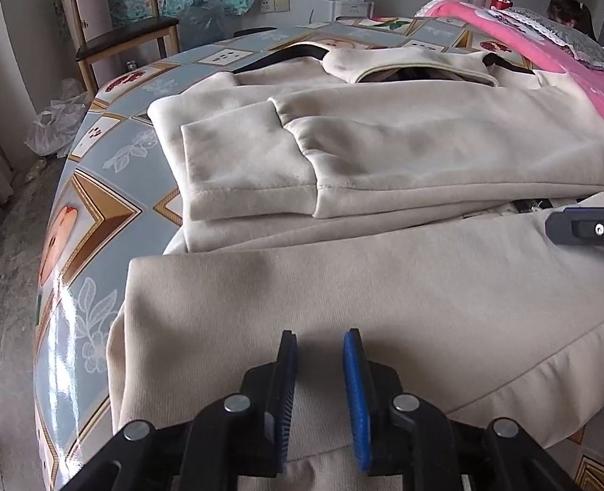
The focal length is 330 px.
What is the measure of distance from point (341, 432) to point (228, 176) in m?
0.132

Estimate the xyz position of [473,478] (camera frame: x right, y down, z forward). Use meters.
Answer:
(0.041, 0.056, 0.056)

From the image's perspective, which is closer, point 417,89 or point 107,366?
point 107,366

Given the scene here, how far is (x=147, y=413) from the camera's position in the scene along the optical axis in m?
0.095

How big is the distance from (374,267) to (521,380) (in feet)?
0.276

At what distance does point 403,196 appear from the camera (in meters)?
0.162

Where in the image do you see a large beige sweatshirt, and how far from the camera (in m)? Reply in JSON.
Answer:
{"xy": [421, 157], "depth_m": 0.203}

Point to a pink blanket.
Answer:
(596,93)

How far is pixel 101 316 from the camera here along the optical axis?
0.476ft

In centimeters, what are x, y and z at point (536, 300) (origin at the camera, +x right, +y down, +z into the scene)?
(11.4, 2.5, 12.8)

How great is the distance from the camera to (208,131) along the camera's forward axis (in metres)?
0.205

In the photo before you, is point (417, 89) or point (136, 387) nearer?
point (136, 387)

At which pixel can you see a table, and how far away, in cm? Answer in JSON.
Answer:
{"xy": [98, 204], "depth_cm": 20.0}

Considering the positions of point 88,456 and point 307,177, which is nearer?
point 88,456

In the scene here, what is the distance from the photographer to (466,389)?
0.354 feet

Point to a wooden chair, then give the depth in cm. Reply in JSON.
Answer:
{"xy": [119, 19], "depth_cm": 122.7}

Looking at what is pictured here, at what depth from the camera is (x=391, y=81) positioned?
0.278m

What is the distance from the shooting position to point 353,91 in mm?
246

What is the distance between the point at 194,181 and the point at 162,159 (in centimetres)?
8.8

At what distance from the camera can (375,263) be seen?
5.66 inches

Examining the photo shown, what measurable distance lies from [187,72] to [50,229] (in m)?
0.252
